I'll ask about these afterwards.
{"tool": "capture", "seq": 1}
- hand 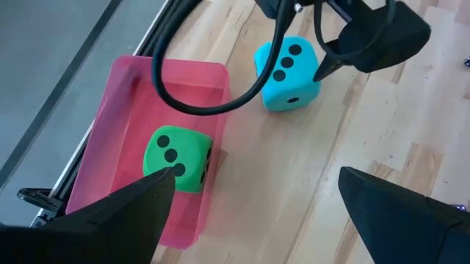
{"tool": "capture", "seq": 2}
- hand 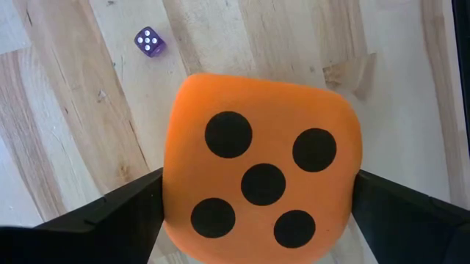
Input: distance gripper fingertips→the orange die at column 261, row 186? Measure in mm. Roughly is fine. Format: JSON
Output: {"estimate_mm": 17}
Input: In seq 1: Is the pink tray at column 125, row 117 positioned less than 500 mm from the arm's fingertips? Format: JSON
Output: {"estimate": true}
